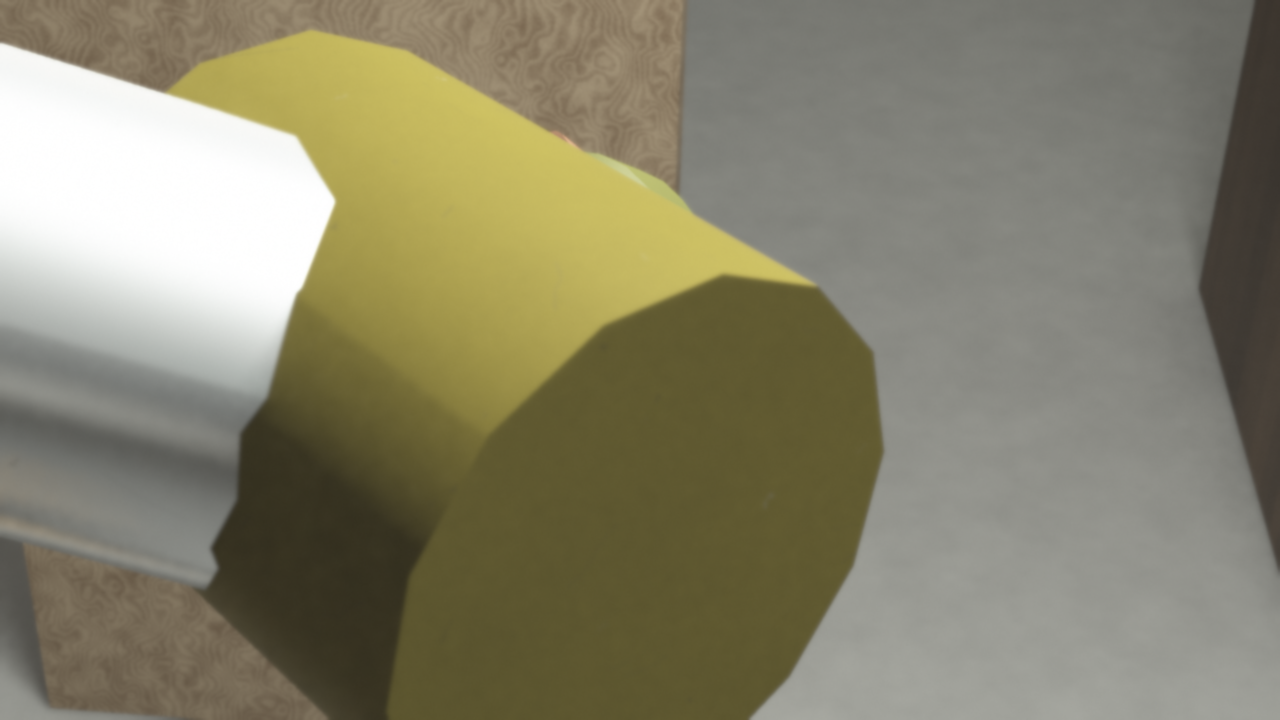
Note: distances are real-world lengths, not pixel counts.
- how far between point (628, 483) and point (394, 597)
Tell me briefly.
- My estimate is 2.8 cm.
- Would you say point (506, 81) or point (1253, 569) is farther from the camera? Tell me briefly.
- Point (1253, 569) is farther.
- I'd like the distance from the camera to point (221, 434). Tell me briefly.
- Point (221, 434) sits about 21.8 cm away.
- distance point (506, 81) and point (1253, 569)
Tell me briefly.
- Close to 103.9 cm.
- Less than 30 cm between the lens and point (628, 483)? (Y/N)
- Y
